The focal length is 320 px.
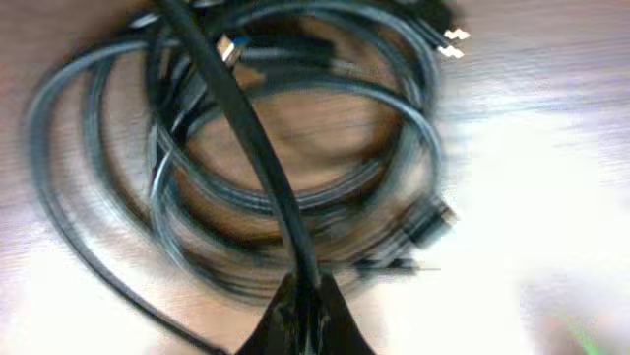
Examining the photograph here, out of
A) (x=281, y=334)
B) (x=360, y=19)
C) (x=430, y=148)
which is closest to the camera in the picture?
(x=281, y=334)

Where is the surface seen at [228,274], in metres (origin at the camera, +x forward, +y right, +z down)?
(0.175, -0.048, 0.053)

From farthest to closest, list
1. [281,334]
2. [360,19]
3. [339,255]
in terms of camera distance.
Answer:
1. [339,255]
2. [360,19]
3. [281,334]

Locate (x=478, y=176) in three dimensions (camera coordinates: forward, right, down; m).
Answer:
(0.159, 0.081, -0.001)

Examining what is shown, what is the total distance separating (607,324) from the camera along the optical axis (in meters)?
0.246

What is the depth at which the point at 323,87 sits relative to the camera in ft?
0.401

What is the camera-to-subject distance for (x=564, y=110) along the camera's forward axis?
5.73 inches

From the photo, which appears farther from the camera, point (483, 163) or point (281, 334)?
point (483, 163)

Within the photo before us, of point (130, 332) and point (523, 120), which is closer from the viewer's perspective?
point (523, 120)

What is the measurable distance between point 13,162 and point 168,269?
0.082 meters

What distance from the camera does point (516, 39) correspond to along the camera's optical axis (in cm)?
12.7

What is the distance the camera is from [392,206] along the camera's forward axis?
16.3 cm

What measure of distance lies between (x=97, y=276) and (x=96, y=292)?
0.49 inches

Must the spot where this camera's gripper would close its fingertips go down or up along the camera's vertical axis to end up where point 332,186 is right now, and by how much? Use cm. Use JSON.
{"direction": "up", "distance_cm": 3.0}

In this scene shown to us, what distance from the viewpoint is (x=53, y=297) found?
170 mm

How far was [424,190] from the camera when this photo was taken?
0.160 metres

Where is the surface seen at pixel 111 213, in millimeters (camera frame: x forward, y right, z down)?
(148, -95, 16)

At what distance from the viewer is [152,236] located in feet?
0.513

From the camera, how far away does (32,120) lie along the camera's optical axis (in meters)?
0.123

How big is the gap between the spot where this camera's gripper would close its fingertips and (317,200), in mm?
63

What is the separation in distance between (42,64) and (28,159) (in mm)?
42

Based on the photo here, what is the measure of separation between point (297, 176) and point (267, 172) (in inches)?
1.96

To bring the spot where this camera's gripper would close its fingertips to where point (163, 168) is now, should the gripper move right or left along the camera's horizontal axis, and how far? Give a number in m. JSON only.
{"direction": "left", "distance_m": 0.063}

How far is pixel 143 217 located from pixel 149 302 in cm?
6.1

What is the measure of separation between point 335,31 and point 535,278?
202 mm

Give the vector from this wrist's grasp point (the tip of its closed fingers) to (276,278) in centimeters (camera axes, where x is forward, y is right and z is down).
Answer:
(8.4, -2.2, 2.2)
